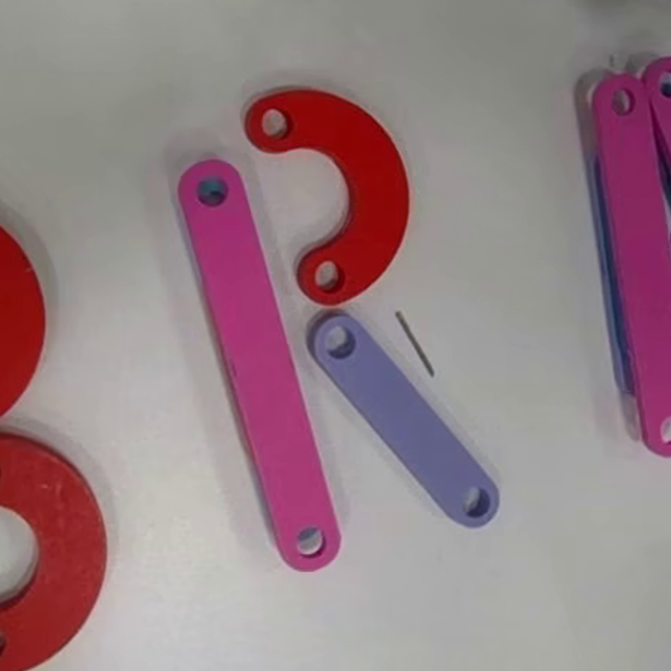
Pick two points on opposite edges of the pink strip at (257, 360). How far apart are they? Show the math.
True span ≈ 13.1 cm
Opposite edges: (202, 162), (316, 568)
Span in the image = sqrt((316 - 202)^2 + (568 - 162)^2) = 422 px
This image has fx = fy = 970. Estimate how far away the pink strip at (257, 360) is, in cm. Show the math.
Distance = focal length * true span / span in the image = 970 * 13.1 / 422 = 30.1 cm
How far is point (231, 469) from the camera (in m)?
0.305
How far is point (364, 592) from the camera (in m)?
0.315
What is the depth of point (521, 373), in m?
0.327
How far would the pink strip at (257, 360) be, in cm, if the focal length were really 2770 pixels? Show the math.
Distance = focal length * true span / span in the image = 2770 * 13.1 / 422 = 86.0 cm
